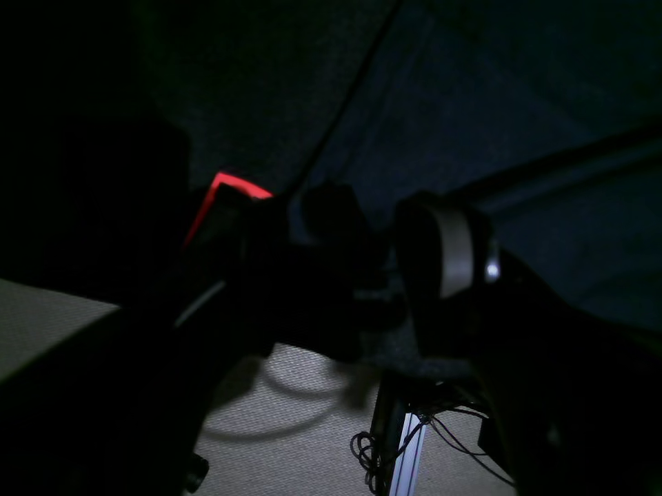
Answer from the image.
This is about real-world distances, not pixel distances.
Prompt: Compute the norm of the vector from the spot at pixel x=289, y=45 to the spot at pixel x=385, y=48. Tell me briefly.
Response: Close to 4.3 cm.

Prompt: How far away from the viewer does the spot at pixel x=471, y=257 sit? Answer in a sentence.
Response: It's roughly 8.0 cm from the lens.

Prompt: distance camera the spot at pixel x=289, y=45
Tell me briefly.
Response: Depth: 16.7 cm.

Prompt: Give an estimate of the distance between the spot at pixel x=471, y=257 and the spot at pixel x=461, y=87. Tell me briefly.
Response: About 13.3 cm, straight-line.

